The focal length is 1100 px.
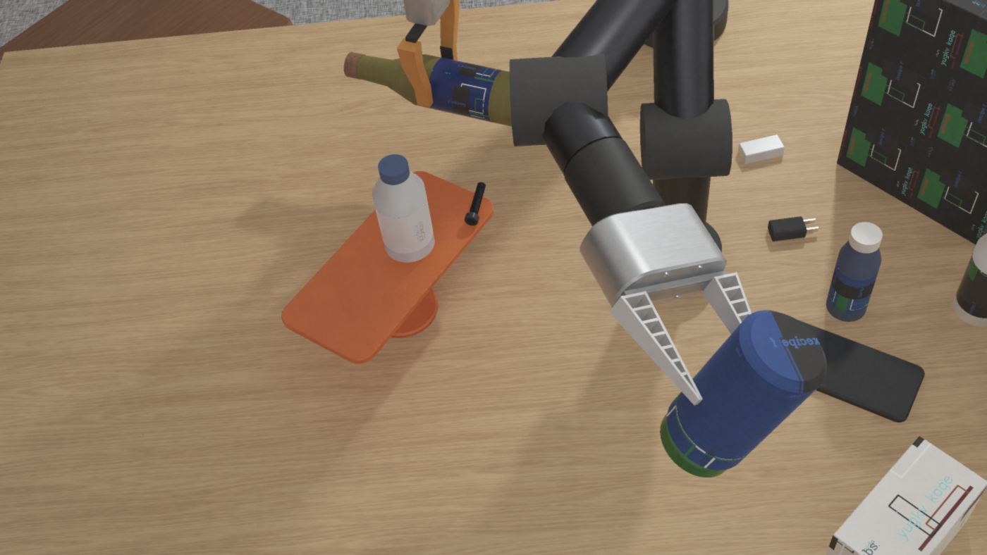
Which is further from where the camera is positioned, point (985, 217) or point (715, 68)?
point (715, 68)

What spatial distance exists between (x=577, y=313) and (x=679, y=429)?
383 mm

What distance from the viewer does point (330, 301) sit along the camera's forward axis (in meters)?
1.131

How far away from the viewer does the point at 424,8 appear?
1.160m

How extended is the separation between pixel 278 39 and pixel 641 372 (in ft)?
2.448

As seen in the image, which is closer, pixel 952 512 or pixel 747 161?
pixel 952 512

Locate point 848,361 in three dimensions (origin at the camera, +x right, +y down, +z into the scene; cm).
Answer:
(36.7, 8.7, 113.3)

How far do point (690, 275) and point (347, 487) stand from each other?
1.420ft

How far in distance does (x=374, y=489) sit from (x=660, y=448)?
0.289 m

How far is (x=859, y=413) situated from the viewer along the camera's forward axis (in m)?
1.104

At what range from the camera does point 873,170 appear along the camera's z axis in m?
1.275

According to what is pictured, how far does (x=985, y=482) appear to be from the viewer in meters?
0.962

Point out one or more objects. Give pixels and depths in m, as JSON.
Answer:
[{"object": "bottle", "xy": [402, 210], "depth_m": 1.094}, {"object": "block", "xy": [761, 149], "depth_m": 1.320}]

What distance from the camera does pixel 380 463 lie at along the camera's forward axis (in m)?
1.111

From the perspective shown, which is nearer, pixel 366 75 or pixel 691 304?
pixel 691 304

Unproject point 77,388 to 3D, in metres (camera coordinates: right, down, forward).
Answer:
(-0.455, 0.121, 1.199)

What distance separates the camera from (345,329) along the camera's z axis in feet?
3.634

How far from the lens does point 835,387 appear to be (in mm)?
1114
